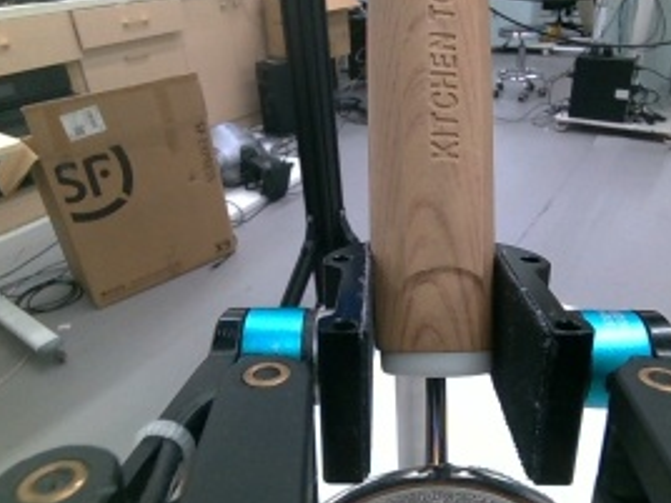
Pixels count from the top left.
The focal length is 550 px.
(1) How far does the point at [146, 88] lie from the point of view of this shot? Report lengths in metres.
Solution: 1.684 metres
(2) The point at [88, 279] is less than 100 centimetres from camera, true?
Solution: no
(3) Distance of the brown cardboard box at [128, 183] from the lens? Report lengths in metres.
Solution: 1.762 metres
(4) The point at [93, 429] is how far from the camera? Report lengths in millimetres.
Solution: 1388 millimetres
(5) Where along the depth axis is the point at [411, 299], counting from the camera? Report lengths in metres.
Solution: 0.101 metres
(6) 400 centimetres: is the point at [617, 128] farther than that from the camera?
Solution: no
